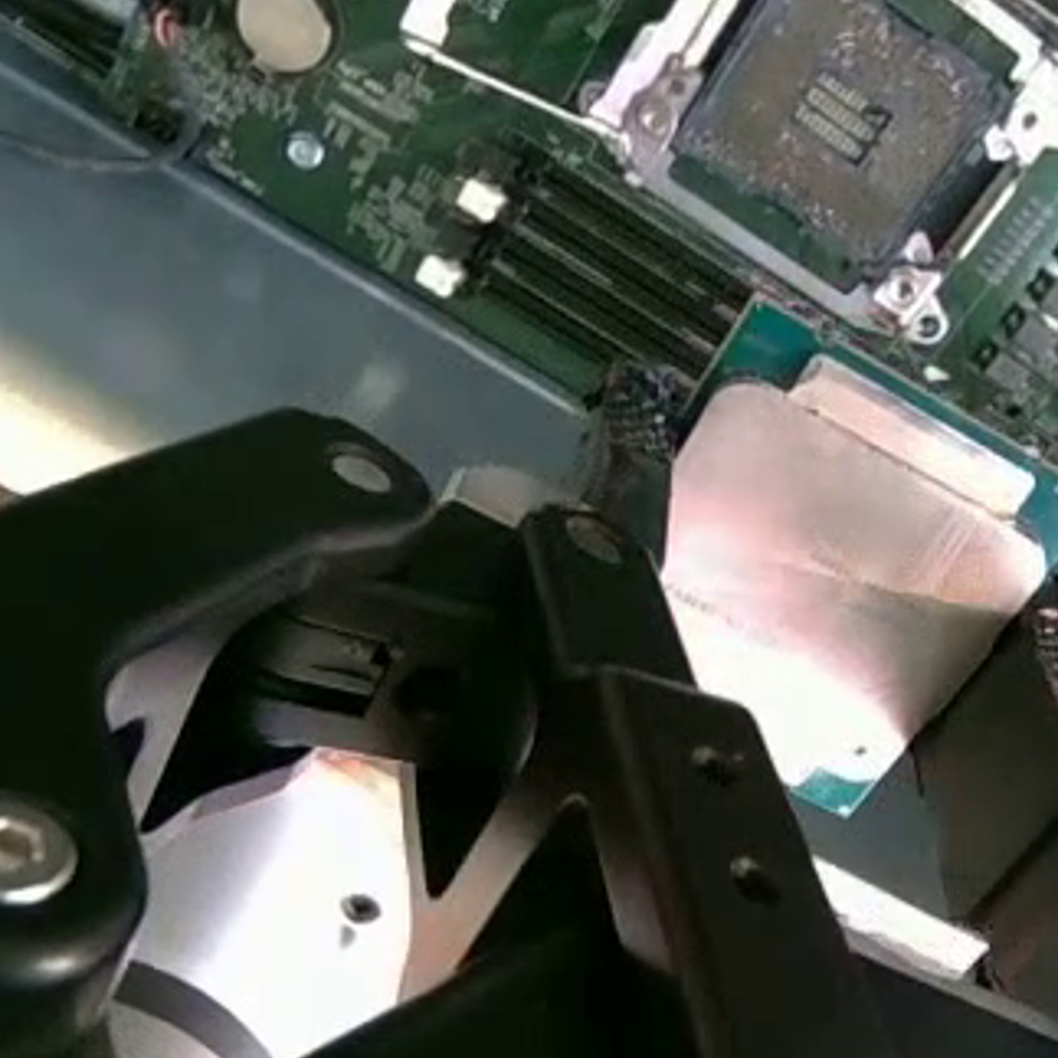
Looking at the picture, what's the actual width of the chip at (836, 113) in centimetres?
Answer: Approximately 5.8 centimeters
